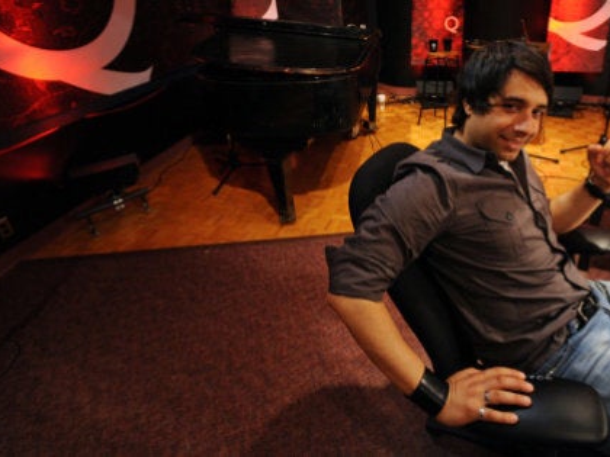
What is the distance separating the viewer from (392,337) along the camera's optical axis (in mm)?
905

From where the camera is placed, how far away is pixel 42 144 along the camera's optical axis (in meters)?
2.96

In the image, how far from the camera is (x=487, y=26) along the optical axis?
502 centimetres

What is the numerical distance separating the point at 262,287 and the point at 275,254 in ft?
1.10

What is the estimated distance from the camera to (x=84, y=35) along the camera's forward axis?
11.0ft

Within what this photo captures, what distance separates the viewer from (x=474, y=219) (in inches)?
38.2

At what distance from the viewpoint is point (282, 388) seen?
5.90ft

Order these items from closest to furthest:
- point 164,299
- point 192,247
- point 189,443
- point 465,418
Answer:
point 465,418
point 189,443
point 164,299
point 192,247

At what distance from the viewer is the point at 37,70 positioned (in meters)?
3.01

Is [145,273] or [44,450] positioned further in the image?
[145,273]

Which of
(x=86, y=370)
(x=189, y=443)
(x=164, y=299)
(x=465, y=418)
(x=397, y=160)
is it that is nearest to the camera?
(x=465, y=418)

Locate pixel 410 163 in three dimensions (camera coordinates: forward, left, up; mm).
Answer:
(982, -259, 159)

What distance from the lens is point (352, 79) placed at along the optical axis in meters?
2.64

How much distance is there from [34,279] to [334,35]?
2.77 m

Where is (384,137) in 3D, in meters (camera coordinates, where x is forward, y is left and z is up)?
(4.65, -0.92, 1.05)

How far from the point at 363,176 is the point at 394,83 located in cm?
562

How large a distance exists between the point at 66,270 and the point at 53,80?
1.37 meters

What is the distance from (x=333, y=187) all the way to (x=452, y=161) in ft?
8.21

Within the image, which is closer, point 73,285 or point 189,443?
point 189,443

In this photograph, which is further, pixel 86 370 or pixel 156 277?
pixel 156 277

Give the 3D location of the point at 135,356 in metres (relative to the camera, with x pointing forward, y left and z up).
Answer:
(2.08, 0.80, -0.61)

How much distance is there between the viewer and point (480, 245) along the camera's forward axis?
98cm

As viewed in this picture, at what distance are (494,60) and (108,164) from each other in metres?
2.85
